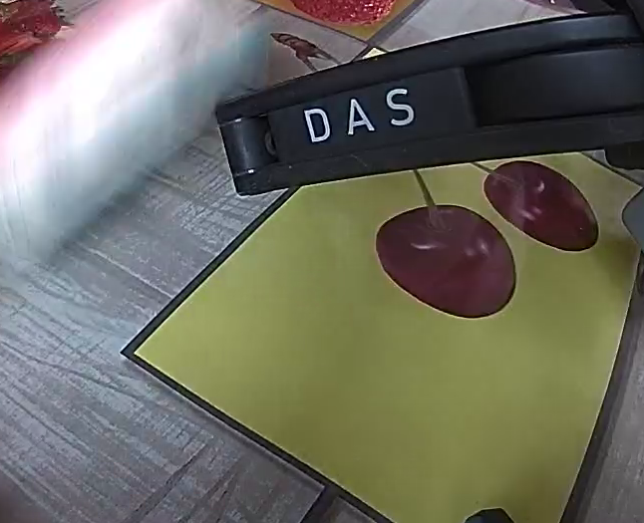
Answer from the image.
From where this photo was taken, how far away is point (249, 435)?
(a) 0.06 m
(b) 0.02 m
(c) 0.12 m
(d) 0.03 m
(c)

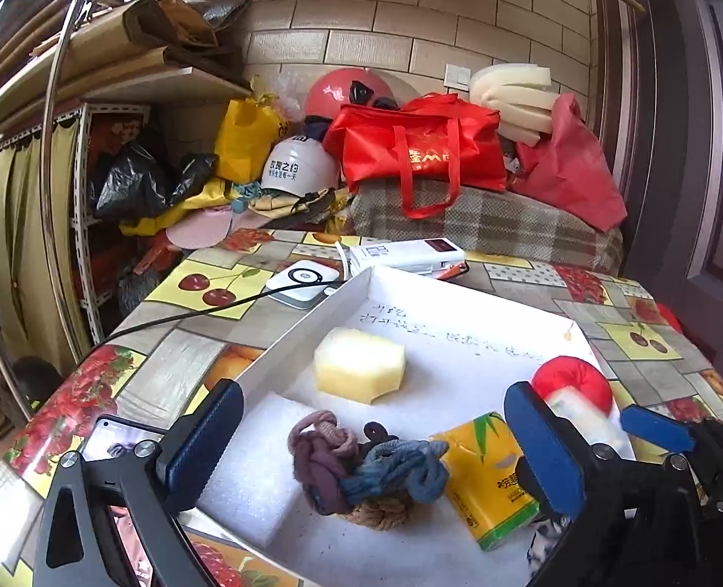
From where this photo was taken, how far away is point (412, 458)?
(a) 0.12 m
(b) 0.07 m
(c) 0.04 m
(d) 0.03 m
(a)

